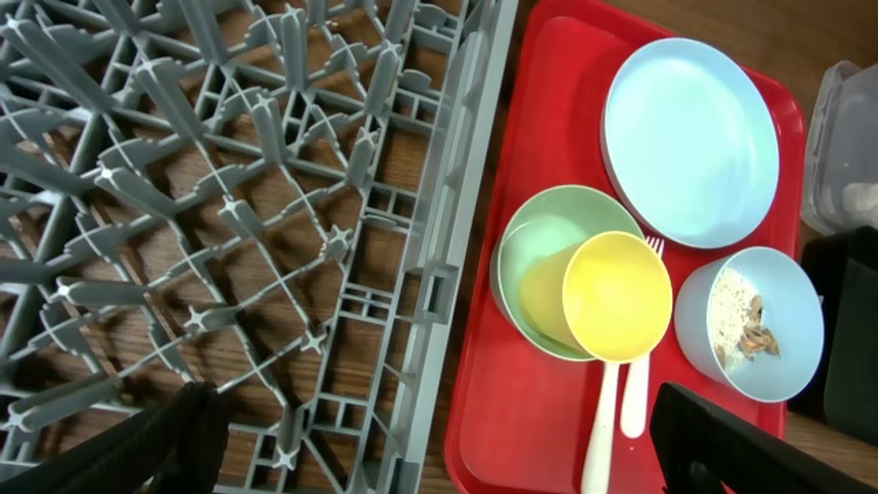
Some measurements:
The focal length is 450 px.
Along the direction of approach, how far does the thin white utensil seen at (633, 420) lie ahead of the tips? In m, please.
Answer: 0.180 meters
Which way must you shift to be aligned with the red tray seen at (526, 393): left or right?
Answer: Right
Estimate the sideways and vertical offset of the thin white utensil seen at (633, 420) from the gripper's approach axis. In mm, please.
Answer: 151 millimeters right; 200 millimeters down
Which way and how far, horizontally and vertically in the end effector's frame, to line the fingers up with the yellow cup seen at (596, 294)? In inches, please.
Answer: 4.4 inches right; 3.9 inches down
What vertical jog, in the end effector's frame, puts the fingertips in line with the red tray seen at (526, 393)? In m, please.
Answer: 0.171 meters down
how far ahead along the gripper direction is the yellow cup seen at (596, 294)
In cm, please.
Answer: 20.3 centimeters
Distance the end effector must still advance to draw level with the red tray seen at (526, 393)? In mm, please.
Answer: 180 millimeters
